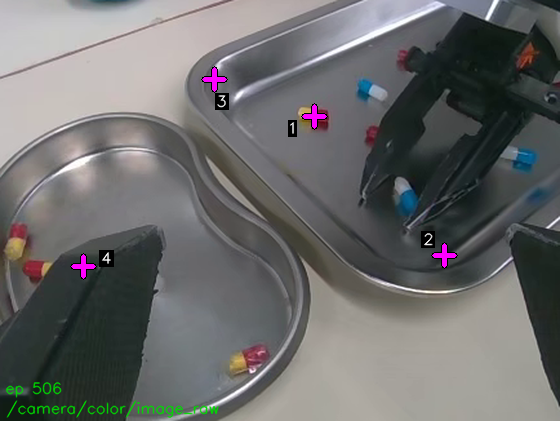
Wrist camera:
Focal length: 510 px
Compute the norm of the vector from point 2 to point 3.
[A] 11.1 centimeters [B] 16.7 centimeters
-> B
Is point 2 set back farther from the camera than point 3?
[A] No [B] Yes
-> A
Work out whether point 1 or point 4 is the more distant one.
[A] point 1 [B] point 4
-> A
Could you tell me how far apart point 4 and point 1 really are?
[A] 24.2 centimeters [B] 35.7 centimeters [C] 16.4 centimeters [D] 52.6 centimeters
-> A
